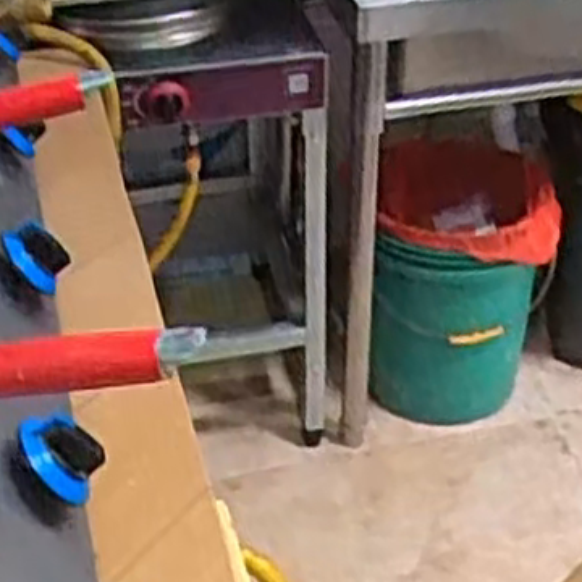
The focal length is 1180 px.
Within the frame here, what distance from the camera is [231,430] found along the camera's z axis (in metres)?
1.99

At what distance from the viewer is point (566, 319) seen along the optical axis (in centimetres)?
190.7

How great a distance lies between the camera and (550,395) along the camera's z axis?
6.367 ft

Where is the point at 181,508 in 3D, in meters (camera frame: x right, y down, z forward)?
(-0.072, 0.144, 0.785)

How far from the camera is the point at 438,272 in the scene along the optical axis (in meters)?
1.80

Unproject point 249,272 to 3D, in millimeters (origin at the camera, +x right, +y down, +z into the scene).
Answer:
(-78, -35, 2220)

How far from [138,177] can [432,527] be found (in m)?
0.80

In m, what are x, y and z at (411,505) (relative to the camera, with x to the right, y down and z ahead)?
(0.181, 0.323, 1.796)

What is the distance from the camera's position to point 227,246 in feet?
7.15

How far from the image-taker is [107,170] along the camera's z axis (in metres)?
1.19

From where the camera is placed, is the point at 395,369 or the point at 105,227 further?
the point at 395,369

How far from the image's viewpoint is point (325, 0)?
196.7 centimetres

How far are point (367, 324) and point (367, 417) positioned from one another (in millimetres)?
170

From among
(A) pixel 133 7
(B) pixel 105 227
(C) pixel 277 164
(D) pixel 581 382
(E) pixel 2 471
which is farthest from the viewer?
(D) pixel 581 382

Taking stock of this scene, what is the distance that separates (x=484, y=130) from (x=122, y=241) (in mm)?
850

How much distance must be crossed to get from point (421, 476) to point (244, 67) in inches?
27.64

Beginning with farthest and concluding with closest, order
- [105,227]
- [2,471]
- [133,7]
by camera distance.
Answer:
[133,7] > [105,227] > [2,471]

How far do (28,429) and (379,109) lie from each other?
955mm

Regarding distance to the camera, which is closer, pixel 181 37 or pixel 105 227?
pixel 105 227

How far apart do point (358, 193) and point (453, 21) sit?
1.053ft

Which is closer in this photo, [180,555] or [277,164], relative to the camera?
[180,555]

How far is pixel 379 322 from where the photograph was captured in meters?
1.84

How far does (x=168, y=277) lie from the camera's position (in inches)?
85.65
